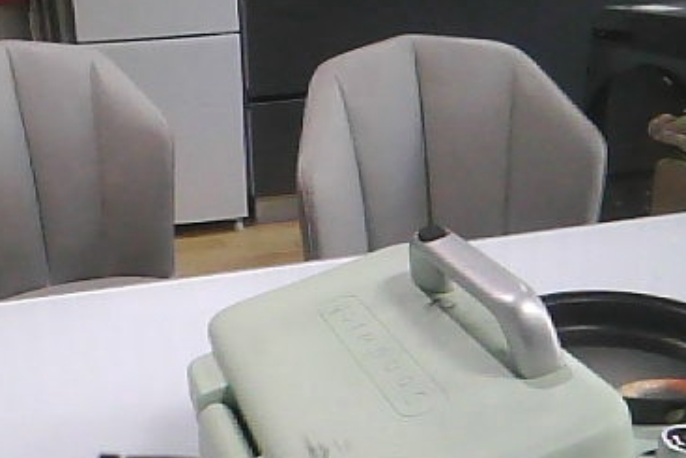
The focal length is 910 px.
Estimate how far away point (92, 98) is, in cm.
173.8
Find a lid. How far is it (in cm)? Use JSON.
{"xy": [442, 393], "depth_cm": 46.2}
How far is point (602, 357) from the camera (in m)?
0.625
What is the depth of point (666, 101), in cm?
211.1
